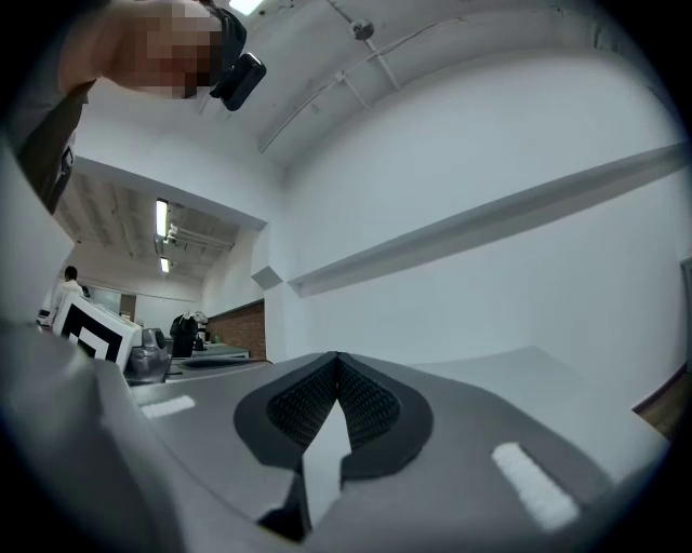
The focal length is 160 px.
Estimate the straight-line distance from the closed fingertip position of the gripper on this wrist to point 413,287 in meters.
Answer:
0.936

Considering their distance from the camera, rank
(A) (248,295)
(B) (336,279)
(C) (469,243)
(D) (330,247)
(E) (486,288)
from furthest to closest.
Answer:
(A) (248,295), (B) (336,279), (D) (330,247), (C) (469,243), (E) (486,288)

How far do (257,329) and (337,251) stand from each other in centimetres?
178.1

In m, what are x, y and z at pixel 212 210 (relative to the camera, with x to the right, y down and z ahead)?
(-1.248, -0.613, 1.250)

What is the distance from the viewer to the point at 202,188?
1082 mm

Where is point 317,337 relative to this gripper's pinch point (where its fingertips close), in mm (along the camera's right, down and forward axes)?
(-223, 491, 1241)

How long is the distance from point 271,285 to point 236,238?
2.247 metres

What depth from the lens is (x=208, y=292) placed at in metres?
4.153

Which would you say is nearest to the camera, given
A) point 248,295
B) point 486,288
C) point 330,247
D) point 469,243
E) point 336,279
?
point 486,288

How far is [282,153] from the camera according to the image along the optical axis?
5.658 ft

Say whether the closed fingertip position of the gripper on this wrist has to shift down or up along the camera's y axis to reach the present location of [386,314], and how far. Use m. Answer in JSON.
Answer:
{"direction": "down", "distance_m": 0.206}

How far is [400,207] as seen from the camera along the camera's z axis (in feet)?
2.948

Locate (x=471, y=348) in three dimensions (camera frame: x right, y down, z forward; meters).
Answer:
(0.669, 0.387, 0.687)

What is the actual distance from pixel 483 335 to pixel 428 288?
39.2 centimetres

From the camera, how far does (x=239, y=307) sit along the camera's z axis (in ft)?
7.618

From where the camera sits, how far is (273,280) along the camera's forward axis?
150.5cm

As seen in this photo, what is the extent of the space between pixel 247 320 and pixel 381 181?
261.8 cm

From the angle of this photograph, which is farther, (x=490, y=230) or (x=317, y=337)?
(x=317, y=337)

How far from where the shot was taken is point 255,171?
1561mm

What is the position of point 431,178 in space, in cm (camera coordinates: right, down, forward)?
(50.6, -55.2, 79.8)

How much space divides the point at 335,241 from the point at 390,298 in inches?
22.03

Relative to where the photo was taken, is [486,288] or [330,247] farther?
[330,247]

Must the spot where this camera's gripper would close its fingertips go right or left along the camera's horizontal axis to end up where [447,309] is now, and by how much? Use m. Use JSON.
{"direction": "right", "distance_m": 0.573}

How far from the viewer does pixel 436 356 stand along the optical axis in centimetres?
78.8

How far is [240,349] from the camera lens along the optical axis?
2243mm

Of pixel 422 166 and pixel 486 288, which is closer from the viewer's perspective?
pixel 486 288

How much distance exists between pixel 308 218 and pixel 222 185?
0.930 m
